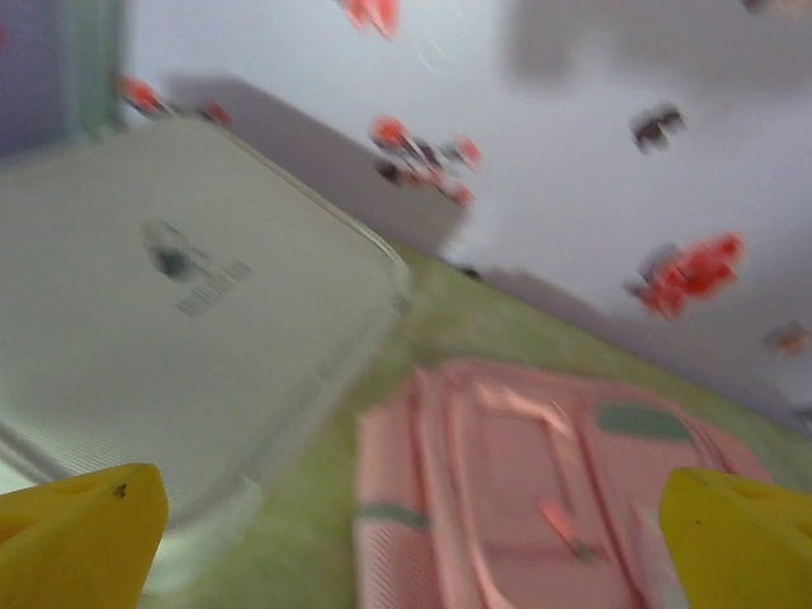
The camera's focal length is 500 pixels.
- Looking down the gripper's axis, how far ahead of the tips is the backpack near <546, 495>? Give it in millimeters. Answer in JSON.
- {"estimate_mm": 169}
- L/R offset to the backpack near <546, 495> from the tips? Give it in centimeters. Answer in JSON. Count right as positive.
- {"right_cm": 9.3}
